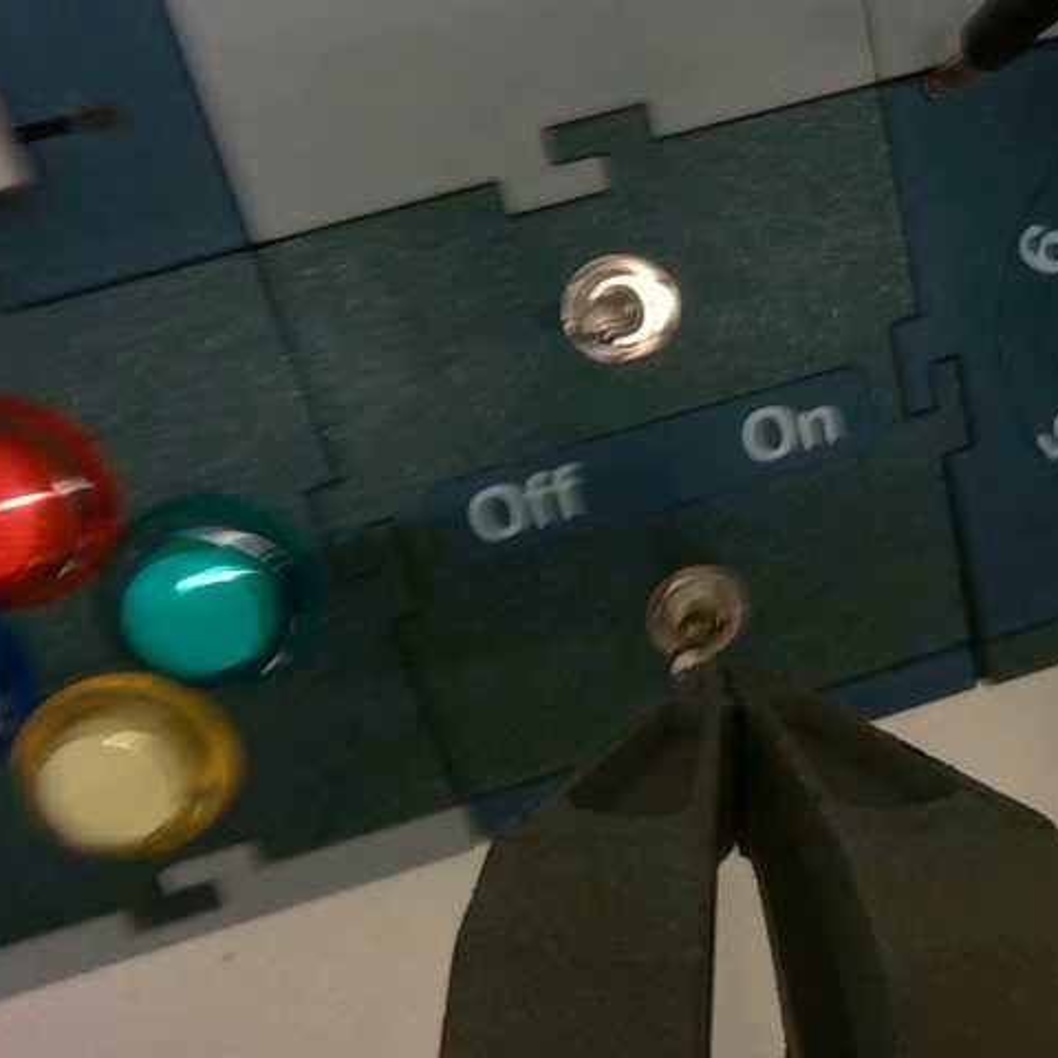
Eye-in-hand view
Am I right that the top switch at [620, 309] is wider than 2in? No.
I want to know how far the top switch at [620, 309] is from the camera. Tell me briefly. Approximately 6in.
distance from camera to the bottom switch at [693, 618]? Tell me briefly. Approximately 6in.
